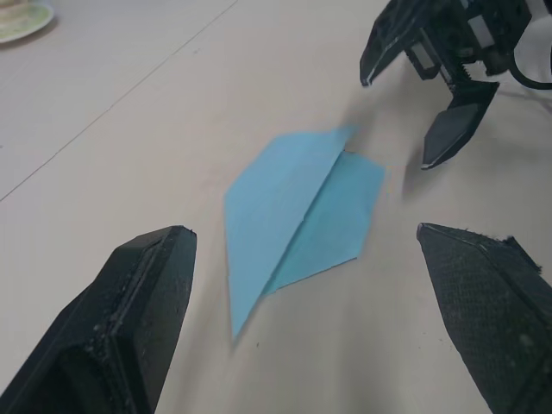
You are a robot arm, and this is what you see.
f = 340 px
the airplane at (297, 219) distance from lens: 208 mm.
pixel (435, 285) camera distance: 93 mm.
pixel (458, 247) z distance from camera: 81 mm.
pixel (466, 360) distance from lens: 76 mm.
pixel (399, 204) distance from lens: 215 mm.
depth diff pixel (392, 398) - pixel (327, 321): -24 mm.
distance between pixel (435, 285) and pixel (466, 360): 21 mm.
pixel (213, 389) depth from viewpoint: 156 mm.
